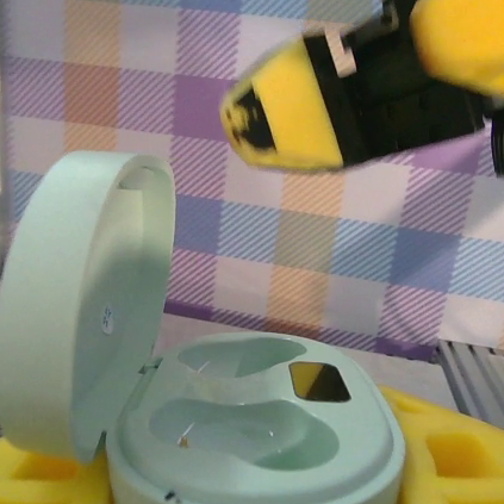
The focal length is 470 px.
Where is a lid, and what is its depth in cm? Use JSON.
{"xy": [45, 400], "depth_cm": 4.8}
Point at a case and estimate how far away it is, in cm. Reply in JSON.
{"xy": [206, 430], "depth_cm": 6.3}
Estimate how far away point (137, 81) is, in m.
0.690
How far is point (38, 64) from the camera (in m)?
0.708
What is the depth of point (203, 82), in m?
0.675
